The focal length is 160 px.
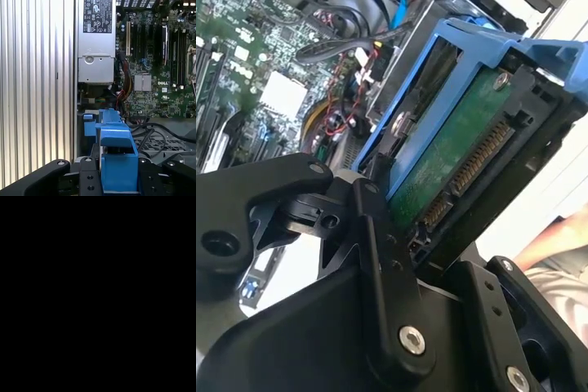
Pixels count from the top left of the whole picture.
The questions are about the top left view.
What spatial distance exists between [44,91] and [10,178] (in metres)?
0.263

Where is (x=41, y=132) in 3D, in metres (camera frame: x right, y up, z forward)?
(-0.157, -0.097, 0.447)

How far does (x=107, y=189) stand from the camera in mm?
96

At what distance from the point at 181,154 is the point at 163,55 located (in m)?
0.213

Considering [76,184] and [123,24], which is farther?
[123,24]

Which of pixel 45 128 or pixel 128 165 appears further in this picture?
pixel 45 128

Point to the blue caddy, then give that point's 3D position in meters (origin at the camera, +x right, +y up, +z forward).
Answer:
[117, 155], at (0.012, -0.035, 0.098)

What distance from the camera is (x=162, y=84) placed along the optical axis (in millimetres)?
432

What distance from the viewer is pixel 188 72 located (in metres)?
0.429

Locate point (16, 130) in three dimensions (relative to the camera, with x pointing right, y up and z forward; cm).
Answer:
(-22.6, -9.0, 44.5)

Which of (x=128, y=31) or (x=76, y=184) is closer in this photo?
(x=76, y=184)

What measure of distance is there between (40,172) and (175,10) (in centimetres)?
48.4

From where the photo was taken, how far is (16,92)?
0.442 meters

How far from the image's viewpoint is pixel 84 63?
0.287 metres

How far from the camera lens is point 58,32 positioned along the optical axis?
44.4 centimetres

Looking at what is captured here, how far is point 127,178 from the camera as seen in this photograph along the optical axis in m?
0.096

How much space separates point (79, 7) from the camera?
28.4 centimetres

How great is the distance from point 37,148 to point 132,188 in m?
0.409
